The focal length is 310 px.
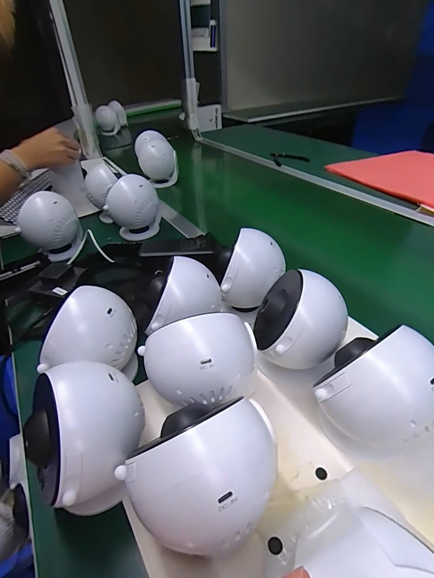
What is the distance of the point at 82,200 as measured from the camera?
2.617ft

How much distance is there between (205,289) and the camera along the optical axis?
0.355 m

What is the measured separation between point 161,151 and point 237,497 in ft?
2.775

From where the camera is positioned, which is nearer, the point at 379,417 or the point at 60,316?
the point at 379,417

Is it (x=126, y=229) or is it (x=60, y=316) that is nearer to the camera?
(x=60, y=316)

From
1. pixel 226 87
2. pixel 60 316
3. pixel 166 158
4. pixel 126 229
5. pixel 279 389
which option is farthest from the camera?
pixel 226 87

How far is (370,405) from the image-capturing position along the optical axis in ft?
0.796

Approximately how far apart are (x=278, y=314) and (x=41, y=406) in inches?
8.96

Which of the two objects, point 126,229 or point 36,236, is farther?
point 126,229

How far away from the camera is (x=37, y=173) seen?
2.246 feet

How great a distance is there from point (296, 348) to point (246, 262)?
0.128 meters

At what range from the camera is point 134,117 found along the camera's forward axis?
76.11 inches

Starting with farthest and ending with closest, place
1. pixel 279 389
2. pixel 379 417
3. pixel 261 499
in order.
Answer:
pixel 279 389
pixel 379 417
pixel 261 499

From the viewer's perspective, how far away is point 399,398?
9.17 inches

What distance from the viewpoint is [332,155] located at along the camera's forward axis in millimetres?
1017

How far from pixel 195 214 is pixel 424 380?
1345 millimetres

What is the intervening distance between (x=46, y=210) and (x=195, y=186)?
0.919 meters

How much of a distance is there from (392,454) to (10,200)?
83.0cm

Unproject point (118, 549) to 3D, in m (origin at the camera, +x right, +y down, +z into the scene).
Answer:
(-0.091, 0.242, 0.290)

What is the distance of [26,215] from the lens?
54.3cm

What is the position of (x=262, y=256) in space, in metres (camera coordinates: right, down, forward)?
(0.057, -0.040, 0.391)

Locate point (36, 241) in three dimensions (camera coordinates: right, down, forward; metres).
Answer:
(-0.338, -0.090, 0.586)

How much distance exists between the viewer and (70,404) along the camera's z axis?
0.801 ft
